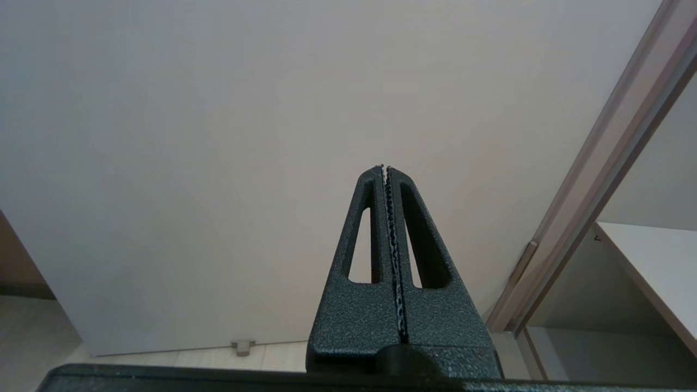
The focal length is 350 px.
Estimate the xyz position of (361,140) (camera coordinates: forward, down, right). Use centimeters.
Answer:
(54.4, -9.0, 2.2)

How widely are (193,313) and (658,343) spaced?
1146 mm

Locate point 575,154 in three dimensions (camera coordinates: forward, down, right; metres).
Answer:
(0.575, -0.073, 0.381)

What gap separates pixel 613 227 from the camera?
24.78 inches

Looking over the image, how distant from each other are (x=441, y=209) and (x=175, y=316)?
2.069 ft

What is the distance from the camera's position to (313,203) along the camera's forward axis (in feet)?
2.027

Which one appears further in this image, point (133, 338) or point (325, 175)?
point (133, 338)

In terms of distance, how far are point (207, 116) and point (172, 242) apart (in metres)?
0.278

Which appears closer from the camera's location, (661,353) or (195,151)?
(195,151)

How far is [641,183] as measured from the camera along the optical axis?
583mm

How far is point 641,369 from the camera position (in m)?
0.816

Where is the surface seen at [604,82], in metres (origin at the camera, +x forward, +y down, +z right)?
(0.502, -0.170, 0.377)

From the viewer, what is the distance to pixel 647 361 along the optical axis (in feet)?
2.736

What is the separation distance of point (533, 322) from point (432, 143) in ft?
1.983

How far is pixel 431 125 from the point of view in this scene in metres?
0.534

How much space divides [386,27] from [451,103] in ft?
0.477

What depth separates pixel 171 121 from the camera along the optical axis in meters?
0.511

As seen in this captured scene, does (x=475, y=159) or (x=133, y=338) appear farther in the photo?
(x=133, y=338)

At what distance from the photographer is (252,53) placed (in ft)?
1.508

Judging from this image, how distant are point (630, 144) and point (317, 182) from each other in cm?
51.0

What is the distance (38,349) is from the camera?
0.755 m
